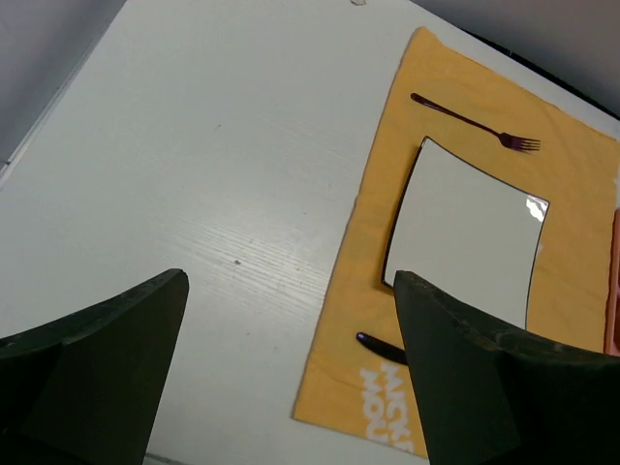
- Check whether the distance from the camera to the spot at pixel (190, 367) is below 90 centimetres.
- Yes
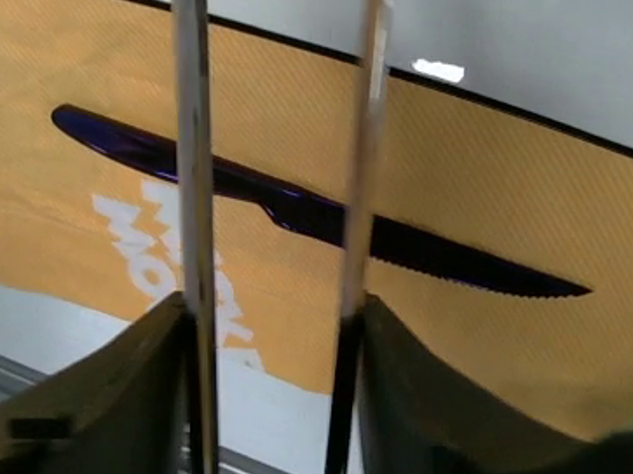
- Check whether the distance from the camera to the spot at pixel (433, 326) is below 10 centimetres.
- No
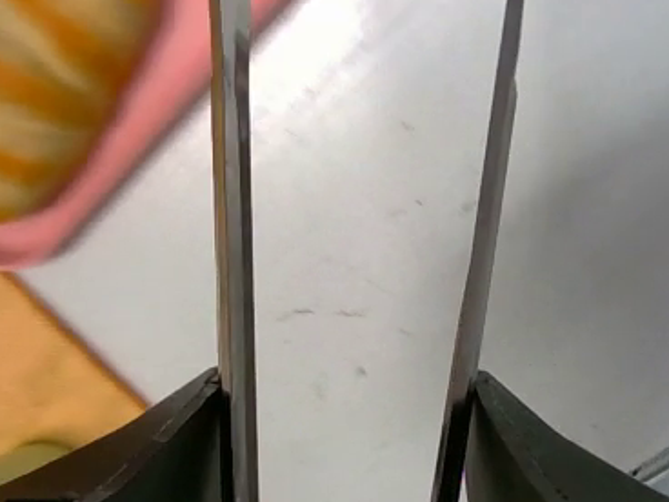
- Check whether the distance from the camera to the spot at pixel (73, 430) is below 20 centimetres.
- No
